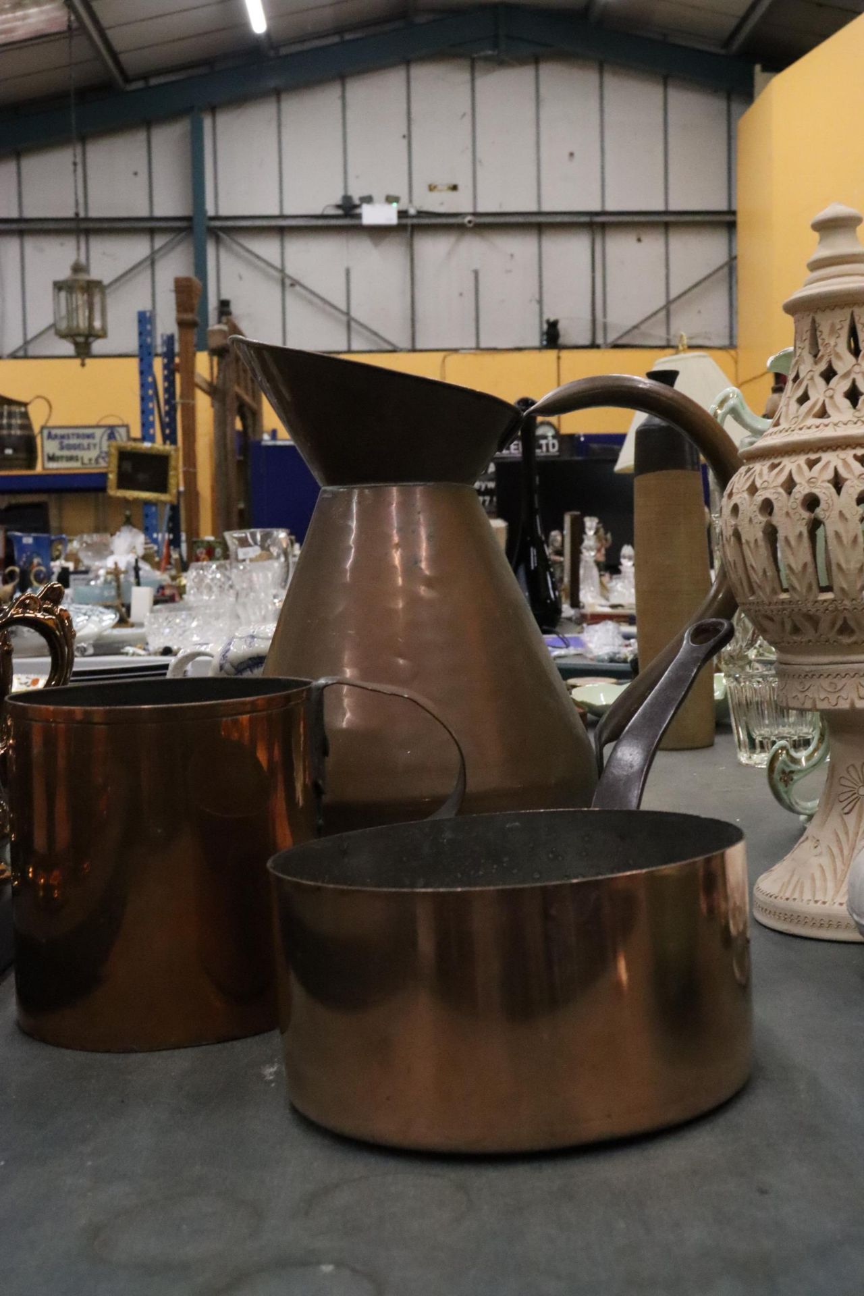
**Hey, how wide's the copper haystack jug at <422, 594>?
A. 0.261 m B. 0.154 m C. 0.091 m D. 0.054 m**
A

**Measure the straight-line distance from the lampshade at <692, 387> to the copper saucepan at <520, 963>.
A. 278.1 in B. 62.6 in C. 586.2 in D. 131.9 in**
D

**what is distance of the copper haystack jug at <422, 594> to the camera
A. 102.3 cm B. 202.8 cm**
A

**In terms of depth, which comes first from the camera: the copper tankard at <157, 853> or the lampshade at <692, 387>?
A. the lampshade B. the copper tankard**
B

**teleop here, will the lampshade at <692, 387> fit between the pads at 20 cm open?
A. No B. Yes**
A

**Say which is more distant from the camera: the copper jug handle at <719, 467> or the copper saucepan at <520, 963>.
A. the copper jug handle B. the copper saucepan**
A

